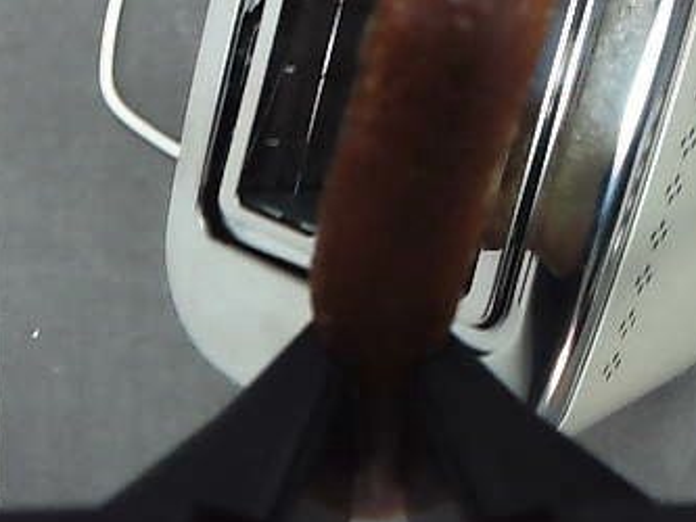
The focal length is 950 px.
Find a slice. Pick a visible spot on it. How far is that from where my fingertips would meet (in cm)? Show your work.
Where the fingertips would meet: pixel (382, 360), depth ≈ 12.3 cm
Slice: pixel (437, 80), depth ≈ 9.3 cm
Forward = object depth - fingertip depth = 9.3 - 12.3 = -3.0 cm
Right of the fingertips ≈ 0.5 cm
Down from the fingertips ≈ -3.5 cm
Straight-line distance = √(forward² + right² + down²) = √((-3.0)² + 0.5² + (-3.5)²) = 4.6 cm
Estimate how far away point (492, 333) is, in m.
0.255
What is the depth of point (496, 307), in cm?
25.5
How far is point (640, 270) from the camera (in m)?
0.261
